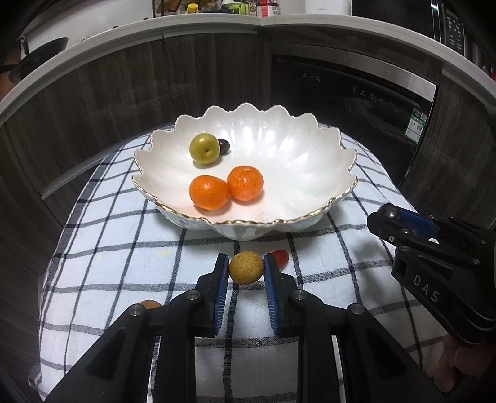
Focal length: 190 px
Hey, the place where the green fruit @ (205, 148) is: how would the small dark fruit @ (223, 145) have to move to get there, in the camera's left/right, up/down and forward/back?
a) left: 0.9 in, down: 0.6 in and back: 1.4 in
b) right: 0.9 in, down: 0.6 in and back: 1.4 in
Answer:
a
In this image, would the bowl @ (309, 186) be right or left of the oranges?
a) left
b) right
Answer:
b
Based on the image, is one of the oranges less than 3.5 in across?
a) No
b) Yes
Answer:
b
